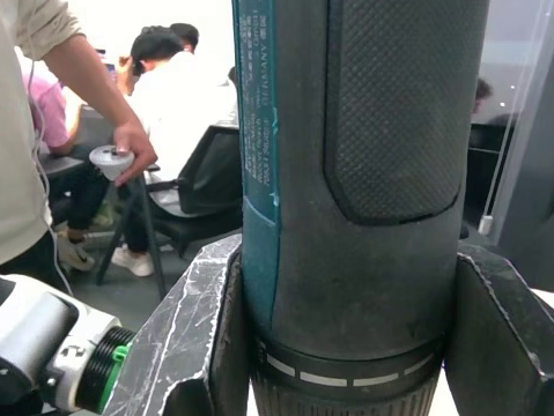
1. distance camera the surface at (478, 369)
Estimated at 2.8 inches.
2. From where the camera sits, does the surface at (407, 388) lie nearer than the electric screwdriver at pixel (360, 97)?
nope
3. How far away from the viewer does the surface at (419, 288) sit?
Roughly 2.8 inches.
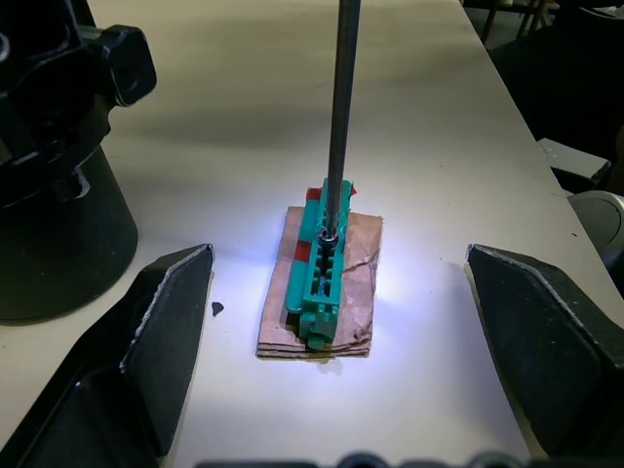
4. distance camera the green-topped block at pixel (322, 261)
Estimated at 3.5 inches.
5. How far away from the viewer does the surface at (445, 378) sit?
Roughly 3.5 inches.
